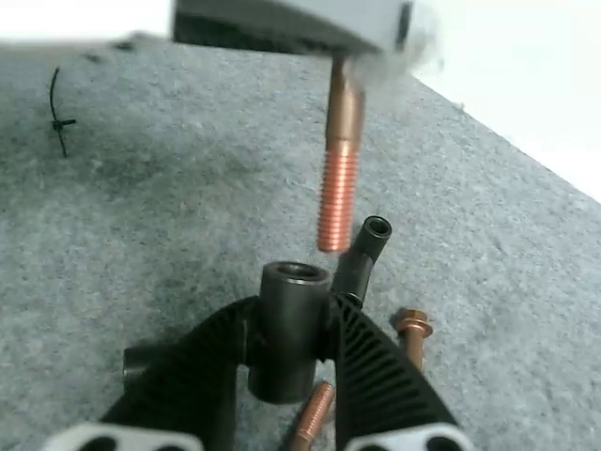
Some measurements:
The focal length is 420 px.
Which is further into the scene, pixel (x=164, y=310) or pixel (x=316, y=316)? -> pixel (x=164, y=310)
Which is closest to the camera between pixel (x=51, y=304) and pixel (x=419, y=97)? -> pixel (x=51, y=304)
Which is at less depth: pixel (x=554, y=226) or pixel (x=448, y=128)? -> pixel (x=554, y=226)
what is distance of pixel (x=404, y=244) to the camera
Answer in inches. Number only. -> 11.4
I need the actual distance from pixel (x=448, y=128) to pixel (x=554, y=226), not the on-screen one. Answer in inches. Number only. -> 5.4
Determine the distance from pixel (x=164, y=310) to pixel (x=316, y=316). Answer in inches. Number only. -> 4.8
